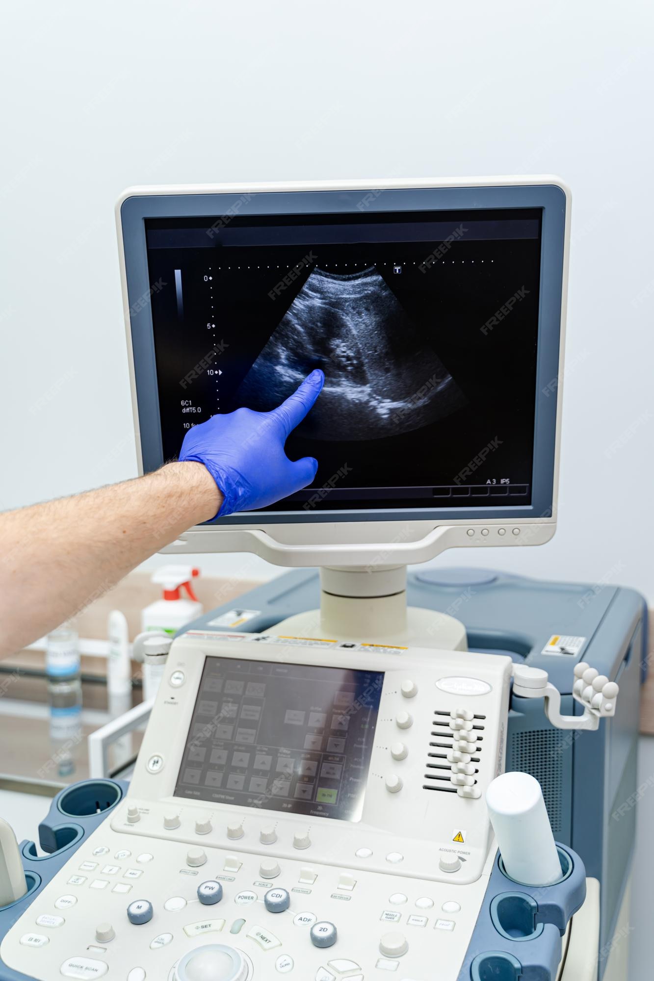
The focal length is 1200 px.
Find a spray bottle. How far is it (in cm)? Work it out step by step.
Location: (169, 612)
Edge pixels: (144, 699), (183, 565)
Apparent size = √((183 - 144)² + (699 - 565)²) = 140 px
Physical size ≈ 20.1 cm
Distance = focal length × physical size / apparent size = 1200 × 20.1 / 140 = 172.3 cm
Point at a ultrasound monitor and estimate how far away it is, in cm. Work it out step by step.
Location: (380, 346)
Edge pixels: (125, 268), (557, 425)
Apparent size = √((557 - 125)² + (425 - 268)²) = 460 px
Physical size ≈ 45.4 cm
Distance = focal length × physical size / apparent size = 1200 × 45.4 / 460 = 118.4 cm
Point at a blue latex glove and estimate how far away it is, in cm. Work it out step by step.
Location: (254, 451)
Edge pixels: (215, 480), (323, 382)
Apparent size = √((323 - 215)² + (480 - 382)²) = 146 px
Physical size ≈ 14.2 cm
Distance = focal length × physical size / apparent size = 1200 × 14.2 / 146 = 116.7 cm
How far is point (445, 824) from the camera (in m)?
1.08
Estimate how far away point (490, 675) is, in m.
1.13
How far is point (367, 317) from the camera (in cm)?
117.7
